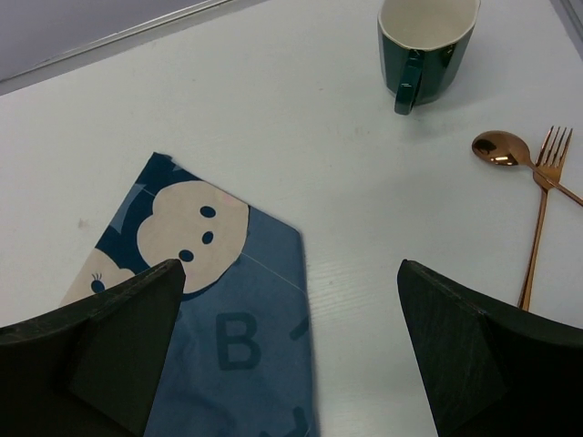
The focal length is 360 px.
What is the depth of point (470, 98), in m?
0.39
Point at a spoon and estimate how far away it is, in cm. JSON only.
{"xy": [498, 147], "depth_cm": 36.4}
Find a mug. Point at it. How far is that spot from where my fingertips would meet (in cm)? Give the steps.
Where the fingertips would meet: at (288, 267), depth ≈ 14.9 cm
Mug: at (424, 34), depth ≈ 30.3 cm
Ahead = object depth - fingertip depth = 30.3 - 14.9 = 15.4 cm
Right of the fingertips ≈ 11.6 cm
Down from the fingertips ≈ -17.7 cm
Distance = sqrt(ahead^2 + right^2 + down^2) = sqrt(15.4^2 + 11.6^2 + (-17.7)^2) = 26.2 cm
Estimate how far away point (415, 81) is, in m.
0.31
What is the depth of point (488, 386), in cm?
7.9
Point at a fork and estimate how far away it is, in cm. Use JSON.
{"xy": [551, 158], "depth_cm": 35.2}
